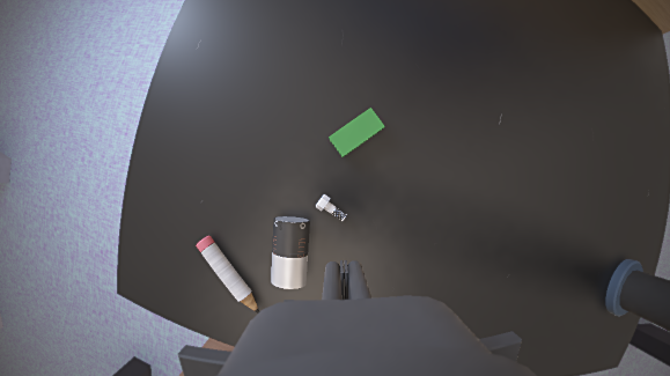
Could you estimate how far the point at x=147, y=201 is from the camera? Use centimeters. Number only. 27.5
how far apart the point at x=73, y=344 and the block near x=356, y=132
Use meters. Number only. 2.034
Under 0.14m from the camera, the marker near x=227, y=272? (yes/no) no
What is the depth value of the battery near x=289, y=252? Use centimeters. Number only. 24.1
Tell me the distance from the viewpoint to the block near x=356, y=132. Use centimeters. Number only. 25.7
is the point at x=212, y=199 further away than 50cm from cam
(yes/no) no
